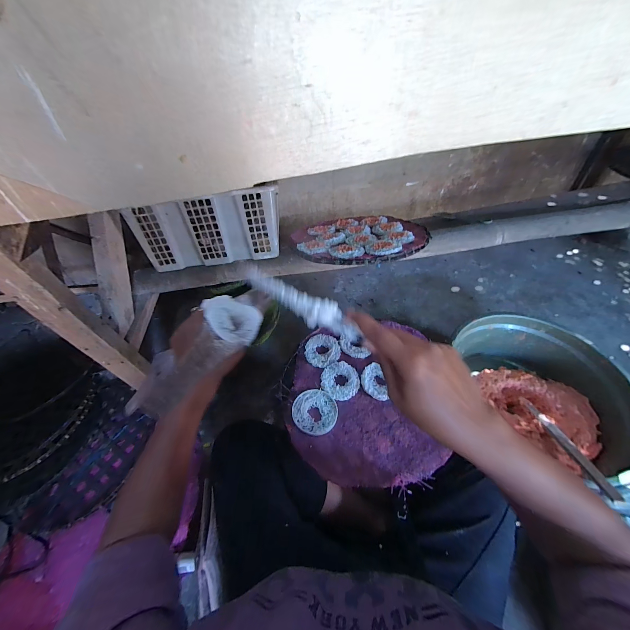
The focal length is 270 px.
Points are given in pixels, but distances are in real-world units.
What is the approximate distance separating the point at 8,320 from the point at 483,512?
6.285 feet

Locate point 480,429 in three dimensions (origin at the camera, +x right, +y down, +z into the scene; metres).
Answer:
(0.145, 0.100, 0.235)

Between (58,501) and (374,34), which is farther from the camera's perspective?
(58,501)

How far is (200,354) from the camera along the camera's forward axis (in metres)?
0.29

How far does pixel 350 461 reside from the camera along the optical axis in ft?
1.53

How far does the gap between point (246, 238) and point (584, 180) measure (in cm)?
143.7

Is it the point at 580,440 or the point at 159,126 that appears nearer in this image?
the point at 159,126

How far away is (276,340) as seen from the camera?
994 mm

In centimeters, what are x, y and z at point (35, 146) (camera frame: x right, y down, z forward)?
(-29.3, -17.7, 28.1)

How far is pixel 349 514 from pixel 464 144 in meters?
0.65

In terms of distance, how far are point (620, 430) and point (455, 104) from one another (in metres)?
0.80

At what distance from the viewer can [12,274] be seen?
385mm

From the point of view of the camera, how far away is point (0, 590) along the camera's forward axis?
0.57 metres

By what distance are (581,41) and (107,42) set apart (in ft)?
1.54

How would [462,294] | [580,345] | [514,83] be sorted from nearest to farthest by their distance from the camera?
[514,83], [580,345], [462,294]

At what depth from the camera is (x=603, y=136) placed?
1.04 m

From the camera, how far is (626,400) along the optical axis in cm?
61.4

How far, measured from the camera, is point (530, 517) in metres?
0.25

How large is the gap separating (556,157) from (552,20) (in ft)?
3.73

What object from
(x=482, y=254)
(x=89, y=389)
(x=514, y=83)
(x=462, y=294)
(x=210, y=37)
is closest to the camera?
(x=210, y=37)

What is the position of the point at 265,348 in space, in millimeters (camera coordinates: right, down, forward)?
(-178, 123, 971)

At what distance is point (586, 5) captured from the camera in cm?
26.1

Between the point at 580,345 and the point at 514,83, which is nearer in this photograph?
the point at 514,83
